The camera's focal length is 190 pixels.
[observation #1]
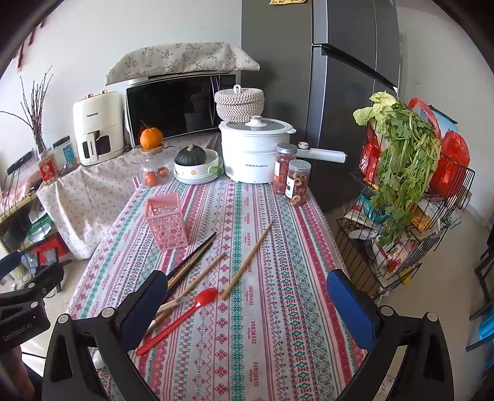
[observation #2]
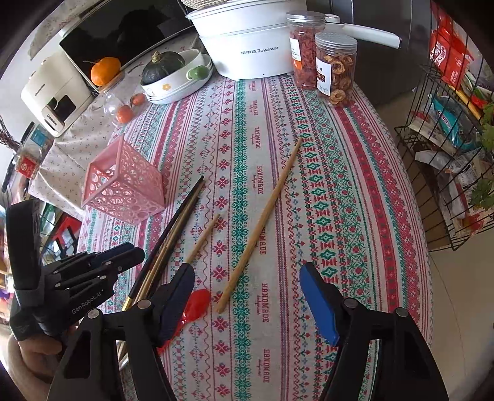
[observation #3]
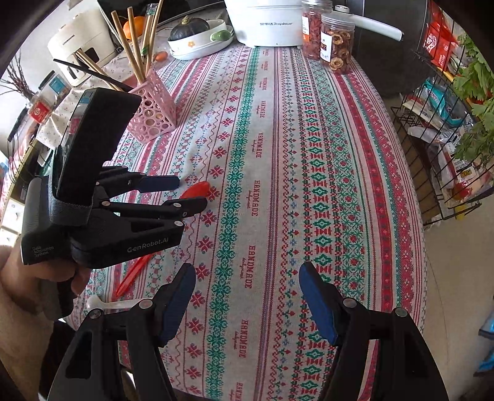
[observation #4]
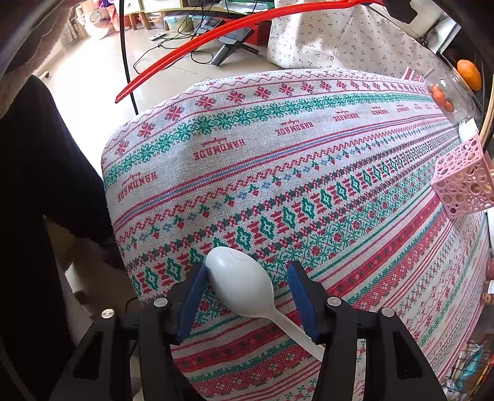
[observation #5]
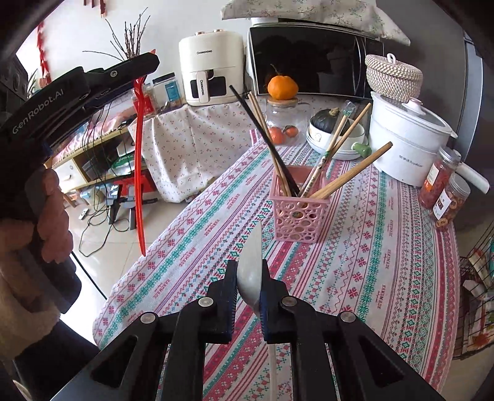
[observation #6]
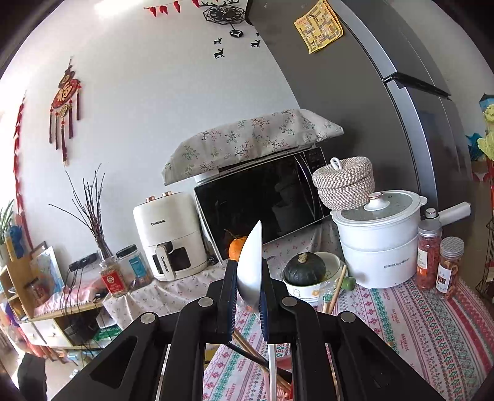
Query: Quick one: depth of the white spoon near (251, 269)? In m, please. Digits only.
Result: 0.101
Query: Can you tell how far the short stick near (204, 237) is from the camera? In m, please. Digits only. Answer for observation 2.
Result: 0.218
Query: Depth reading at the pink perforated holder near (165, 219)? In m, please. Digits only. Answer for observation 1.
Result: 0.344
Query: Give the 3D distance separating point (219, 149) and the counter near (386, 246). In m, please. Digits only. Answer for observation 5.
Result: 0.662
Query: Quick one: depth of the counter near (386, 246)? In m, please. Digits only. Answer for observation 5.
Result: 0.266
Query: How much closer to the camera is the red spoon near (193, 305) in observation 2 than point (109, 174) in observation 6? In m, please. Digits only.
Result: 0.586
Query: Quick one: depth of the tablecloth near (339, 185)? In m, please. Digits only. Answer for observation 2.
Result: 0.201
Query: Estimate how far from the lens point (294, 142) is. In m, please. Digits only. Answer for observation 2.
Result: 0.238
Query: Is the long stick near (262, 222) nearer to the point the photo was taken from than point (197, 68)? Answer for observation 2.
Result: yes
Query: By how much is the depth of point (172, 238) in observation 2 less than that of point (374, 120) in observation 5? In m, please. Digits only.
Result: 0.113
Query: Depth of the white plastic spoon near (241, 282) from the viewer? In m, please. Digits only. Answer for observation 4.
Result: 0.106
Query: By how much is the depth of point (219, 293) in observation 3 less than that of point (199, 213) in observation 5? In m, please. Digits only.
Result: 0.203
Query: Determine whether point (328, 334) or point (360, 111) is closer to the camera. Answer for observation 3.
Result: point (328, 334)
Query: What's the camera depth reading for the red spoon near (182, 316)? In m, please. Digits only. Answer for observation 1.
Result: 0.275
